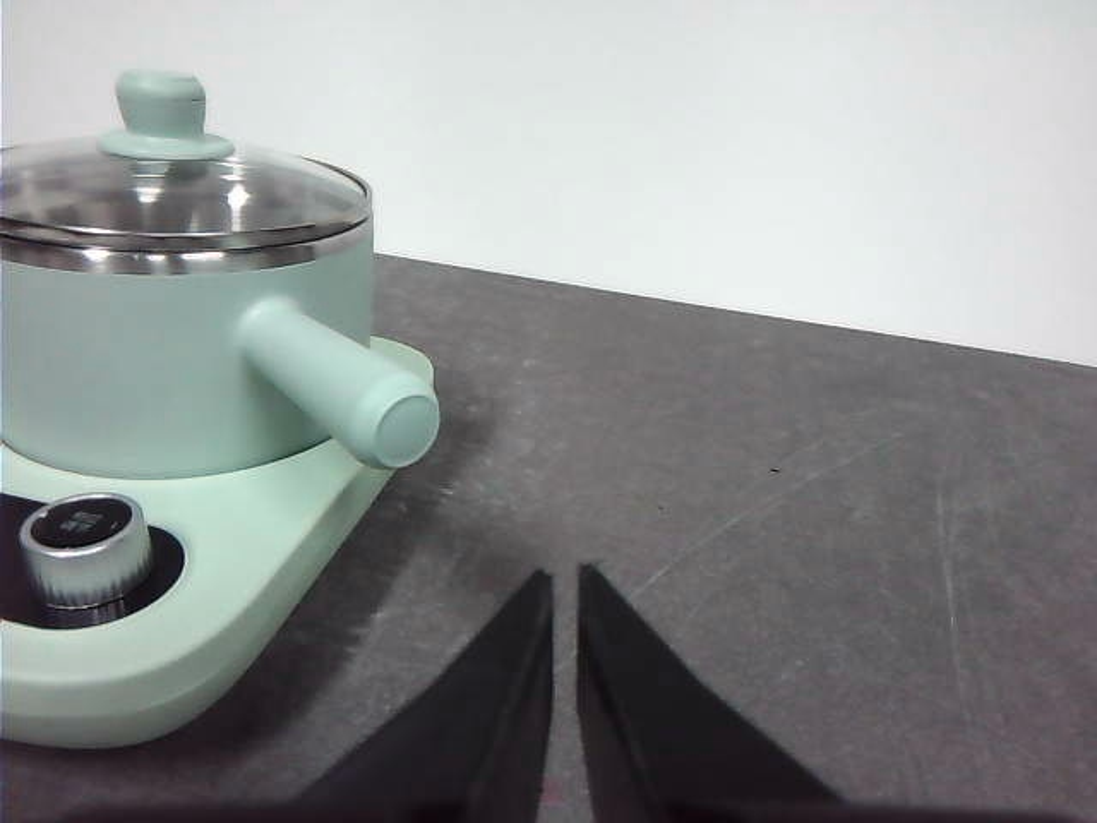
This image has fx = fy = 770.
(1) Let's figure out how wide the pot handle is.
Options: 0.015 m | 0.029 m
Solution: 0.029 m
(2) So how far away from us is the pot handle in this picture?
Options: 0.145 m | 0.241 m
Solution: 0.241 m
